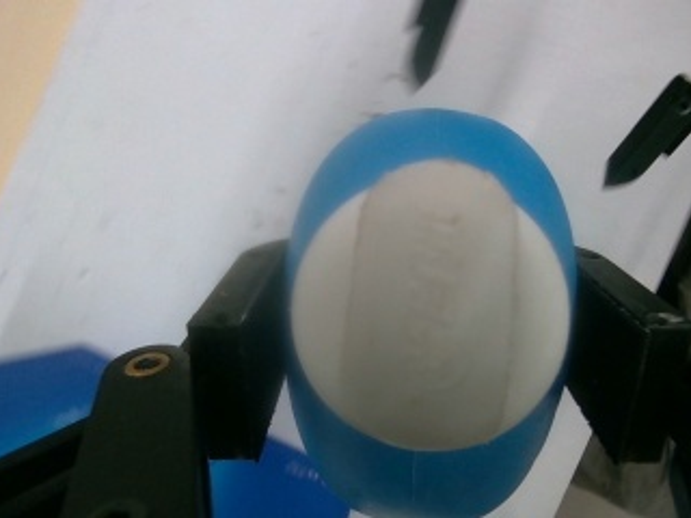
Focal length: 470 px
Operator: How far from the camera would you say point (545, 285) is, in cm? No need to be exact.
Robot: Point (545, 285) sits about 7cm away.
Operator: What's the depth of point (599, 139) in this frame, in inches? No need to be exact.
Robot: It's about 13in away.
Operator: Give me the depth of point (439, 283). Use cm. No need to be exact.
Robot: Around 7cm.
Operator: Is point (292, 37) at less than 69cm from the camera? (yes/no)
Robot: yes
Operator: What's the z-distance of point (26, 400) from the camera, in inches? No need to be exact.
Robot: The camera is 11in from point (26, 400).
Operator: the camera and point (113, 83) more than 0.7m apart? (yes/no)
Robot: no
